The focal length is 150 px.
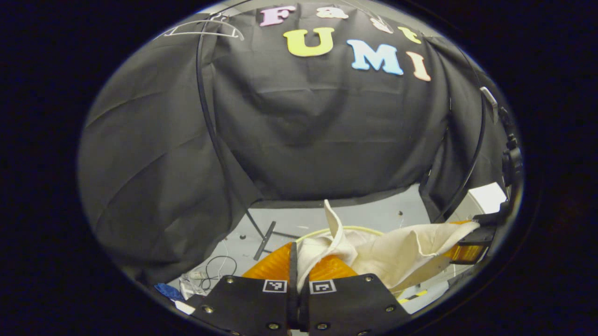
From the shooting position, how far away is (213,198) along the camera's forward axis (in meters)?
0.833

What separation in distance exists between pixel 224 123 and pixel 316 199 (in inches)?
34.58

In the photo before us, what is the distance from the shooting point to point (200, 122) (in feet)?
2.266

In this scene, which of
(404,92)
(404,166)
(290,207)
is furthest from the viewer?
(290,207)

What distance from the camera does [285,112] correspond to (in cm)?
75.6

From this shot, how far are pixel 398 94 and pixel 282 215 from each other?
120.8cm

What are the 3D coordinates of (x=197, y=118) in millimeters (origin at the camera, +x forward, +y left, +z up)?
(669, 582, 335)

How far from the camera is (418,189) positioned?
100.3 centimetres

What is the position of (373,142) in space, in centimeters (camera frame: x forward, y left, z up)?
(78.5, -43.9, 18.2)

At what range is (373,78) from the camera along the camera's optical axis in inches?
22.96

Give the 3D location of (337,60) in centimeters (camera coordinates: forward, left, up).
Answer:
(56.8, -20.4, 65.9)

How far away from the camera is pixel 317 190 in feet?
3.407

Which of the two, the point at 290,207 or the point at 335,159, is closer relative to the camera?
the point at 335,159

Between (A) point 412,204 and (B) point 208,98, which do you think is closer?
(B) point 208,98

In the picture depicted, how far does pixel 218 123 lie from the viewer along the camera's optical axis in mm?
807

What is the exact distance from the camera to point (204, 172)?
2.495 feet

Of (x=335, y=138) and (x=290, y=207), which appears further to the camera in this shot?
(x=290, y=207)

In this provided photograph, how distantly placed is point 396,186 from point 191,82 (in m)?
1.631

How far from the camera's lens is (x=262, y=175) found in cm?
100.7

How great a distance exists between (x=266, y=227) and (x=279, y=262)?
39.29 inches

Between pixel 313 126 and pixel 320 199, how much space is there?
24.34 inches

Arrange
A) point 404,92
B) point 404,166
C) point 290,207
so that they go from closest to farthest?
point 404,92 → point 404,166 → point 290,207

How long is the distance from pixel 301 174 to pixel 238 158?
439mm
